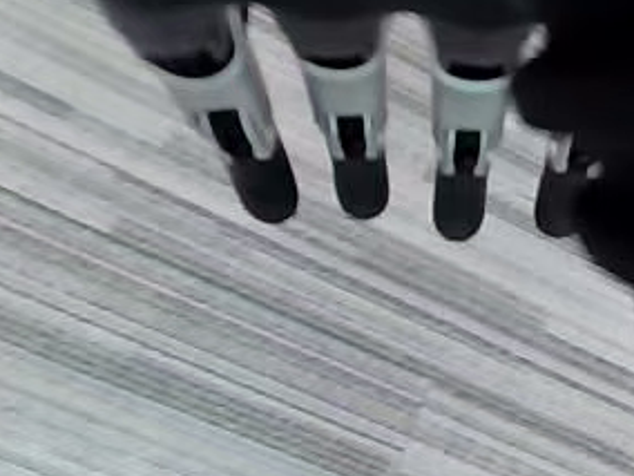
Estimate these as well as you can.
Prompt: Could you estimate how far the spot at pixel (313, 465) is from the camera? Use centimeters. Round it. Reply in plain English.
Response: The depth of the spot at pixel (313, 465) is 57 cm.

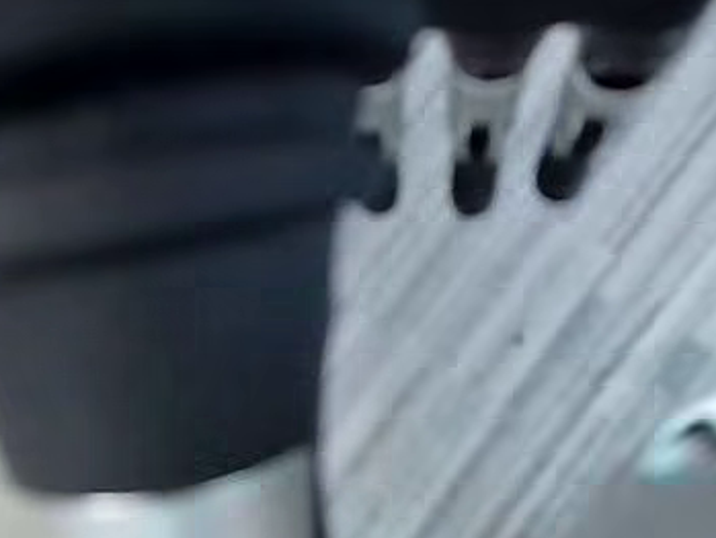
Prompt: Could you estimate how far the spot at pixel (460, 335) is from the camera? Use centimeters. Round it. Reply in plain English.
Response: The depth of the spot at pixel (460, 335) is 63 cm.

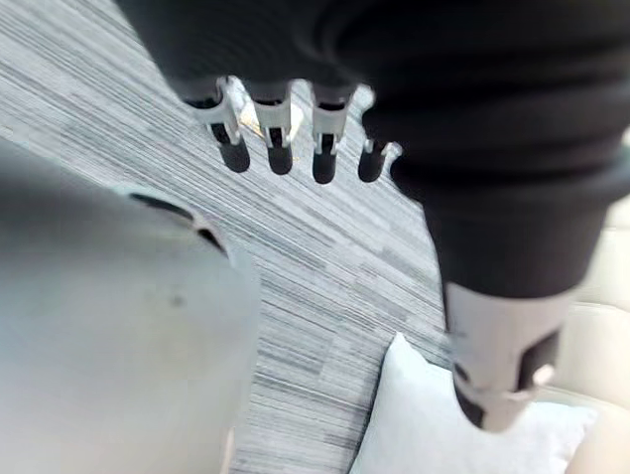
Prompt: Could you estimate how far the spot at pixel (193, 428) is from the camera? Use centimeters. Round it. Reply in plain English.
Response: The depth of the spot at pixel (193, 428) is 16 cm.

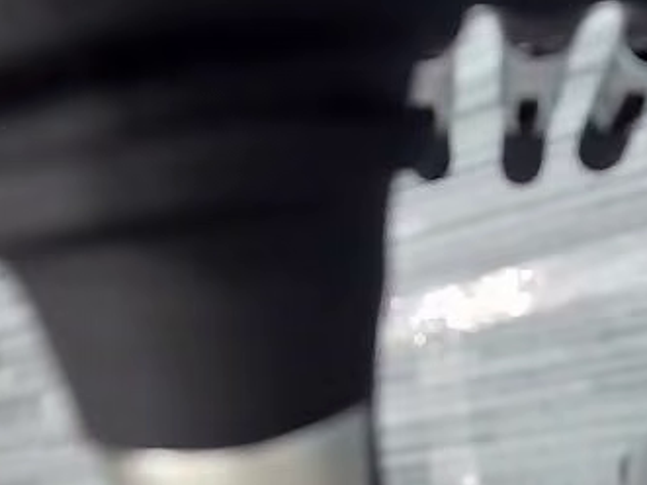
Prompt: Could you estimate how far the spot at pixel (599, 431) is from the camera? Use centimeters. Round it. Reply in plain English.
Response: The depth of the spot at pixel (599, 431) is 52 cm.

